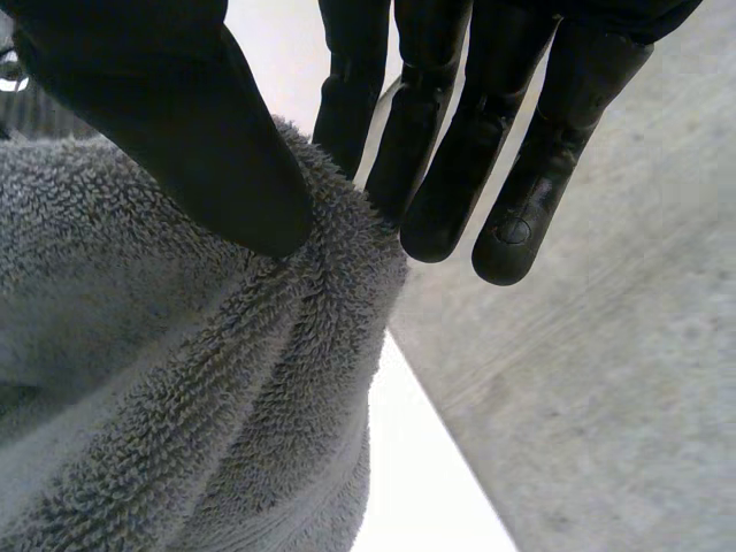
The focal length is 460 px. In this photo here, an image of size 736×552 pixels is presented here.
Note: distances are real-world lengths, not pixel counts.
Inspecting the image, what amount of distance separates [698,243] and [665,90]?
225 mm

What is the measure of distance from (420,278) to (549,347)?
247 mm

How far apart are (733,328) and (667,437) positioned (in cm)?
15.2

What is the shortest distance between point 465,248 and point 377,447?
0.361m

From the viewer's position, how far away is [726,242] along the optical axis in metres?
0.553

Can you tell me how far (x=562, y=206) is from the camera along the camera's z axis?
26.83 inches

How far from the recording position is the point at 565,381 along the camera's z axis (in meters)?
0.631

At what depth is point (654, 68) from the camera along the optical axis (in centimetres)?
64.0

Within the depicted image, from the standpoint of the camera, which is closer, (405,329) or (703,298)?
(703,298)

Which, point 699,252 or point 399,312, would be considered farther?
point 399,312

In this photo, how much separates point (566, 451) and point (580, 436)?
0.092 ft

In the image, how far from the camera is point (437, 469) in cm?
61.9

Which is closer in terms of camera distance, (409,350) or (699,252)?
(699,252)

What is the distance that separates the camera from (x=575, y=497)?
59.4 centimetres

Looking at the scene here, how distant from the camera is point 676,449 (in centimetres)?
54.1

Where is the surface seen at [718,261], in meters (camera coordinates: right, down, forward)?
(0.438, -0.013, 0.554)

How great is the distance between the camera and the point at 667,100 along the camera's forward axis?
623mm

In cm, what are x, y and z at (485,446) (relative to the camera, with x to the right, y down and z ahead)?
(18.3, 26.2, 67.7)

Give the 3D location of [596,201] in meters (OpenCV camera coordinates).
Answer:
(0.336, -0.102, 0.653)

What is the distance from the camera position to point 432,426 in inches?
27.24

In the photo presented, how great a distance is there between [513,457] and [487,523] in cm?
9.8
